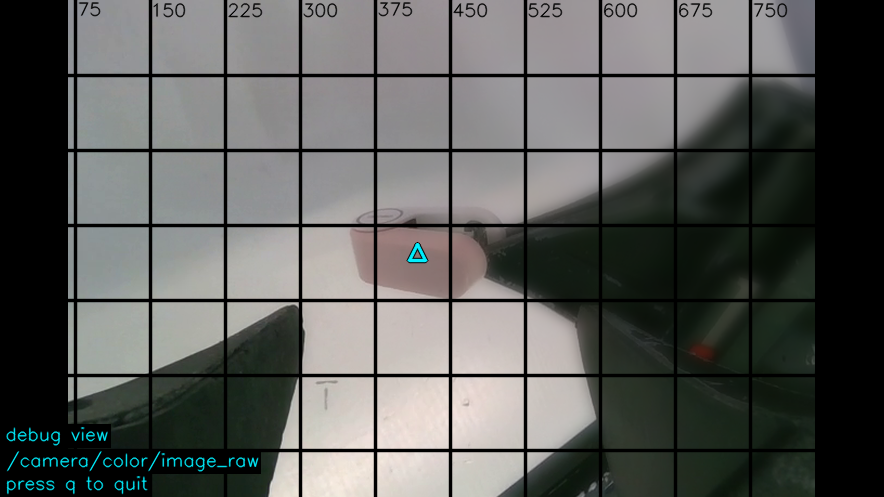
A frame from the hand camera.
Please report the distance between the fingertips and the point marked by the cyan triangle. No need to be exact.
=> 4cm
